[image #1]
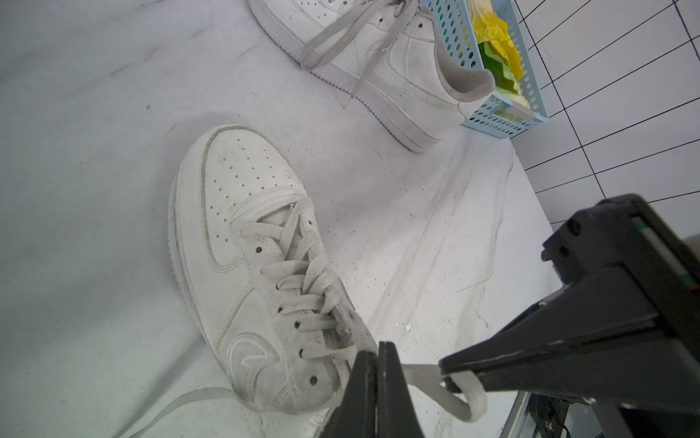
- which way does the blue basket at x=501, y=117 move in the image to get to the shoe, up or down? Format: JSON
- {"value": "down"}
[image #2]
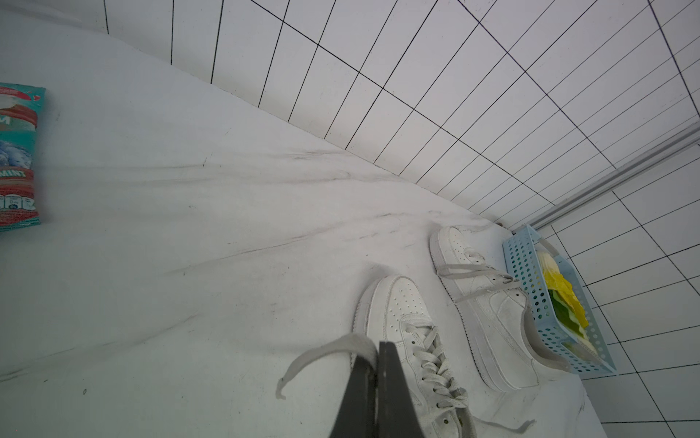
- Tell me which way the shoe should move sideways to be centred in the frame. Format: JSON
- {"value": "left"}
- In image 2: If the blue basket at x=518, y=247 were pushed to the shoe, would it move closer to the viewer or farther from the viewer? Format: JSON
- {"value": "closer"}
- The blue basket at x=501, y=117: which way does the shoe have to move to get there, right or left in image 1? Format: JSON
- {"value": "right"}
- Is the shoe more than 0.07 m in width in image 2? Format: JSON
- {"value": true}
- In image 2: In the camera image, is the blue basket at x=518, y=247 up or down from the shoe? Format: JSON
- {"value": "up"}
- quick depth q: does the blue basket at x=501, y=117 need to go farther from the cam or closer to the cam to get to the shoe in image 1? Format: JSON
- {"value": "closer"}
